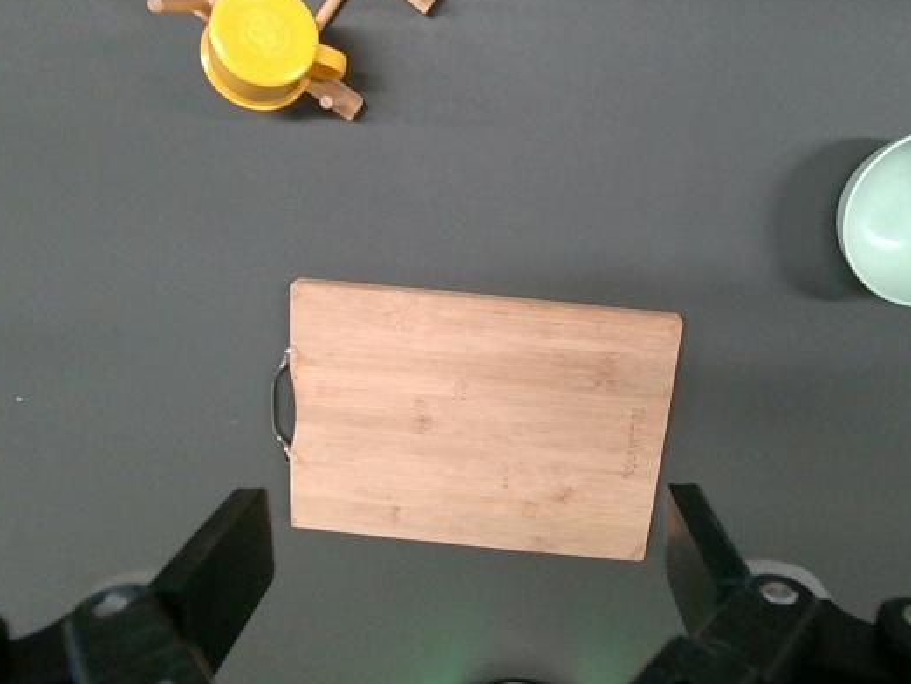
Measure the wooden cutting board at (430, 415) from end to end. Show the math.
Real span ~ 32.5 cm
Edge pixels: (297, 403), (664, 437)
Span in pixels = sqrt((664 - 297)**2 + (437 - 403)**2) = 369 px
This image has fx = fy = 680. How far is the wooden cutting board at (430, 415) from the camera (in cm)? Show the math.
Distance = focal length * real span / span in pixels = 680 * 32.5 / 369 = 59.9 cm
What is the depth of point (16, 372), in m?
0.611
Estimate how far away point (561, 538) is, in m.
0.623
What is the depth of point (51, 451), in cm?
63.1
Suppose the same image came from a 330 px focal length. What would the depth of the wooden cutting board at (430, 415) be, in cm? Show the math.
Distance = focal length * real span / span in pixels = 330 * 32.5 / 369 = 29.1 cm
